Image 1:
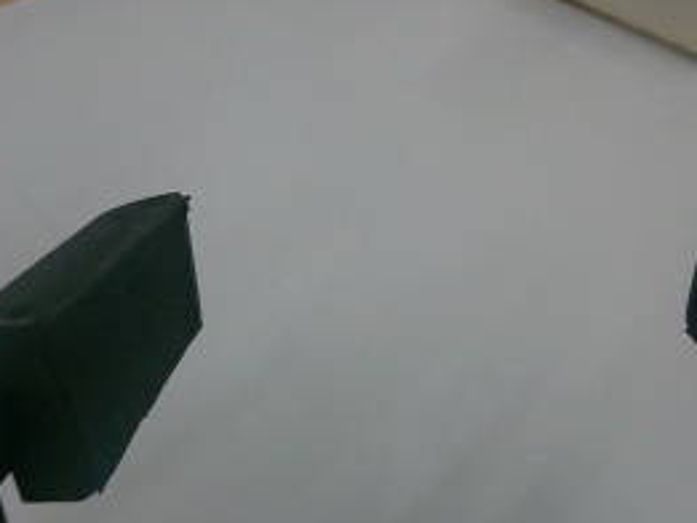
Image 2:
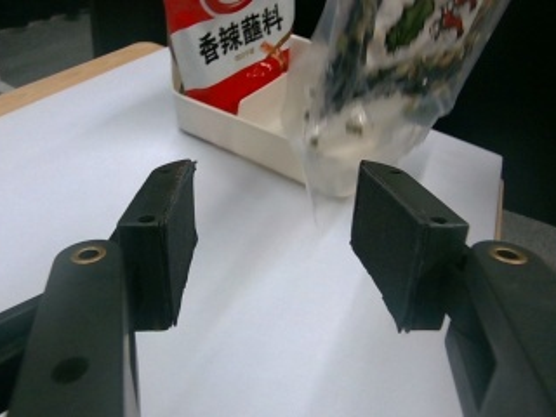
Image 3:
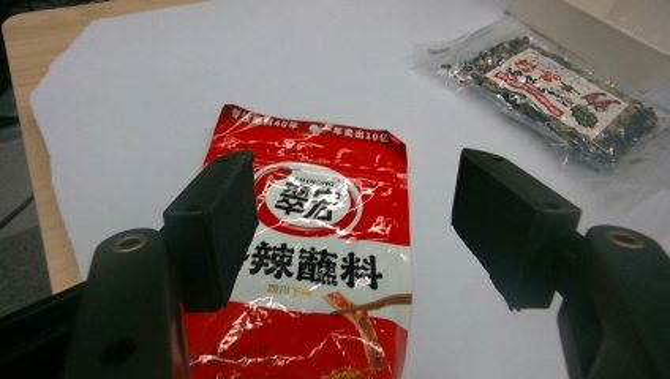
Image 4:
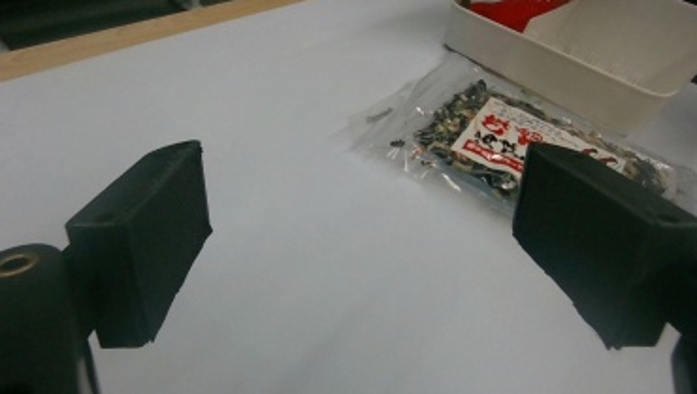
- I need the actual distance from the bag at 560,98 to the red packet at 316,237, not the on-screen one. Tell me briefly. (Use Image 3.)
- About 11.5 inches, straight-line.
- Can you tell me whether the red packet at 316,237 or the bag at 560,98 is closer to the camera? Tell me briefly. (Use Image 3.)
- It looks like the red packet is nearer.
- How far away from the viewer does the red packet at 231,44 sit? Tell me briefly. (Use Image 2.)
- Estimated at 14.8 inches.
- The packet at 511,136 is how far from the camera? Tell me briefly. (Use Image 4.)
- Somewhere near 13.0 inches.
